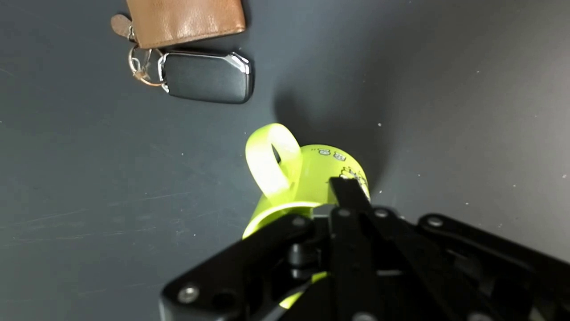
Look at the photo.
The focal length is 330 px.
true distance the spot at (x=464, y=294) to the black key fob near (x=207, y=78) ... 22.3 cm
the spot at (x=464, y=294) observed depth ... 7.6 cm
camera-to-spot at (x=179, y=216) distance ... 32.7 cm
the black key fob near (x=207, y=78) depth ... 25.0 cm
the spot at (x=217, y=149) compared to the spot at (x=252, y=27), nearer ... the spot at (x=252, y=27)
the spot at (x=376, y=95) vs the spot at (x=140, y=286) nearer ... the spot at (x=376, y=95)
